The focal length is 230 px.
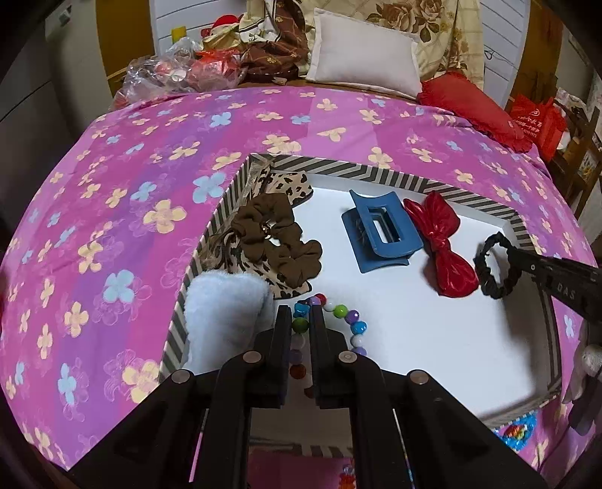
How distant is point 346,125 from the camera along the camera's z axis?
317 millimetres

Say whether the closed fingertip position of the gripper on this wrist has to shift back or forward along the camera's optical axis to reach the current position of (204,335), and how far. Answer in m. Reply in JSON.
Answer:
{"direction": "back", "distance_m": 0.019}

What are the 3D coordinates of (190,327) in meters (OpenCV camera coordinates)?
(-0.063, 0.043, 0.117)

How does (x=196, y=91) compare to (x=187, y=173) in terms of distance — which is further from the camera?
(x=196, y=91)

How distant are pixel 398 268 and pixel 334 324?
7.5cm

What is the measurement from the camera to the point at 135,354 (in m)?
0.134

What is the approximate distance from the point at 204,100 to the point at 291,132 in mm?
292

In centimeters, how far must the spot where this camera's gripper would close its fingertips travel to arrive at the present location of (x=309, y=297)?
3.1

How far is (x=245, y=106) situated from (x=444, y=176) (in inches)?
14.82

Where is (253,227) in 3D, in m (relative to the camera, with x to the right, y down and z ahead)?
(-0.032, -0.017, 0.150)

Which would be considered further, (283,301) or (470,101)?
(470,101)

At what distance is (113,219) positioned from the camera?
20.8 centimetres

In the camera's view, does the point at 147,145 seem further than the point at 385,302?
Yes

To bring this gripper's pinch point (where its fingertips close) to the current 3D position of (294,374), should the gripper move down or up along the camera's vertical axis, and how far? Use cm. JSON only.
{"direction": "down", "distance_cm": 4.4}

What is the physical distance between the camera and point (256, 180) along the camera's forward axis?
19.8cm

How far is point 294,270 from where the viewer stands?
15.8cm

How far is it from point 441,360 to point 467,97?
76.8 centimetres

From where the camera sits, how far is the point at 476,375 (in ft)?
0.423

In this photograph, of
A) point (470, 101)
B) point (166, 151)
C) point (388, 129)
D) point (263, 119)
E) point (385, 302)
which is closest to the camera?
point (385, 302)

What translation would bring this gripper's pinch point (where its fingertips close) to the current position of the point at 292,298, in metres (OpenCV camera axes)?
(-0.006, -0.002, 0.034)

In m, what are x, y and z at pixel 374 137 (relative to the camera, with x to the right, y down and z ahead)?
(0.106, -0.166, 0.292)

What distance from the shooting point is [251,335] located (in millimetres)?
120

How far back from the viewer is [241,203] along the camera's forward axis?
0.186 meters

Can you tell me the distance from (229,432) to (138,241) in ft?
0.705

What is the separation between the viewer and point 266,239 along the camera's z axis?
16.5 centimetres

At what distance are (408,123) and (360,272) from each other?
0.328 m

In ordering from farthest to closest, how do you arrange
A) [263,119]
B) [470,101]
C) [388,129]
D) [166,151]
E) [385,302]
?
[470,101] > [263,119] > [388,129] > [166,151] > [385,302]
